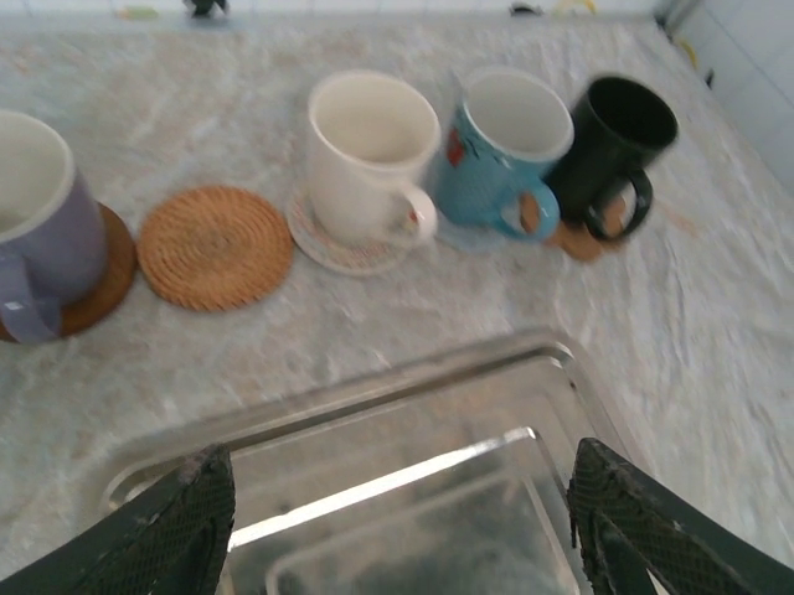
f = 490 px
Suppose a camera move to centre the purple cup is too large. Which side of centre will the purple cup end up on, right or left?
right

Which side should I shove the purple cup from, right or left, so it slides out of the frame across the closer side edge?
right

